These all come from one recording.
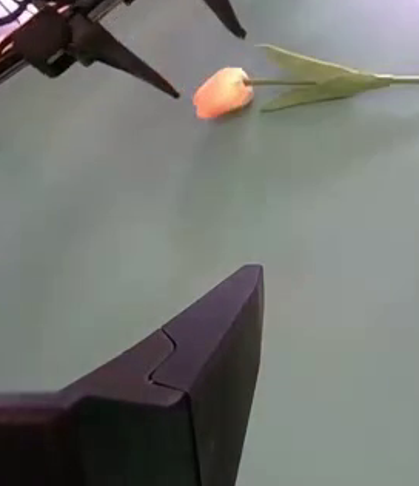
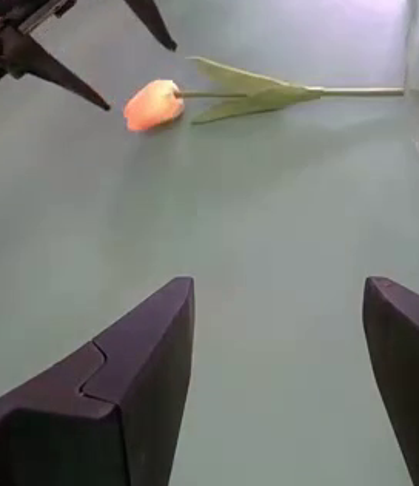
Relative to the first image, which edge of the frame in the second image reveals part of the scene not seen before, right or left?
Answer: Right
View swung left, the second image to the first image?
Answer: Yes
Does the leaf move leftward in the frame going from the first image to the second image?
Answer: Yes
